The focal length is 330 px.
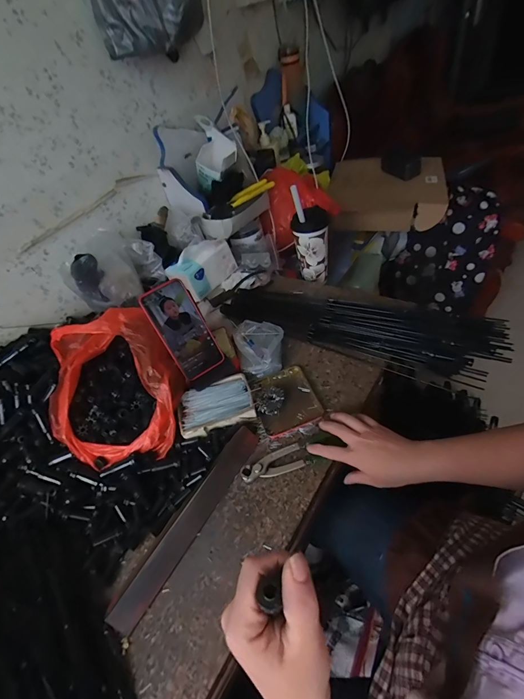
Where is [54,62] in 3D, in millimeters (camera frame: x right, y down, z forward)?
(-384, -530, 607)

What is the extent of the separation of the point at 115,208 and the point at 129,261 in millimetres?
160

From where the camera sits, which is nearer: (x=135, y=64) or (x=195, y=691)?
(x=195, y=691)

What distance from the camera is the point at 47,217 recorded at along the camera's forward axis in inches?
26.67

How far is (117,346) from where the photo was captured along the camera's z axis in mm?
636

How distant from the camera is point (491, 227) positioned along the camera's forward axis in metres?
1.10

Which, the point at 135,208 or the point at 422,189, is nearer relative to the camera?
the point at 135,208

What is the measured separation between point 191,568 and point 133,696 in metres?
0.12

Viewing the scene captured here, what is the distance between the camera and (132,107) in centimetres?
75.4

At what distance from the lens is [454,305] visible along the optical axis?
1313 millimetres

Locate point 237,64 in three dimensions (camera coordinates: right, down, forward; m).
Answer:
(-0.071, -0.822, 0.951)

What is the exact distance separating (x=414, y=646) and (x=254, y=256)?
760 mm

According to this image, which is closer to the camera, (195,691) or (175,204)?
(195,691)

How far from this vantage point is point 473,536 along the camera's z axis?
0.51 metres

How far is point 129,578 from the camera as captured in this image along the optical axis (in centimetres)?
44.2

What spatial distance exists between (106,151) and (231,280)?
39.1cm

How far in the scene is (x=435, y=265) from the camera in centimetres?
123.8

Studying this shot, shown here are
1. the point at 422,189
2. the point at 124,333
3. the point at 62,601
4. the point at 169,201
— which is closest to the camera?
the point at 62,601

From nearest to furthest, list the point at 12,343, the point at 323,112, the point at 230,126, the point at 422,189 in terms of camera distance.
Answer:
the point at 12,343
the point at 230,126
the point at 422,189
the point at 323,112

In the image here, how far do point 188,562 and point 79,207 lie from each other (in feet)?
2.35

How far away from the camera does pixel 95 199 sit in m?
0.74

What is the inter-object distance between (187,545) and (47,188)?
27.88 inches

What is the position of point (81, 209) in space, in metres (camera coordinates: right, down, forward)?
(-0.394, -0.306, 0.722)
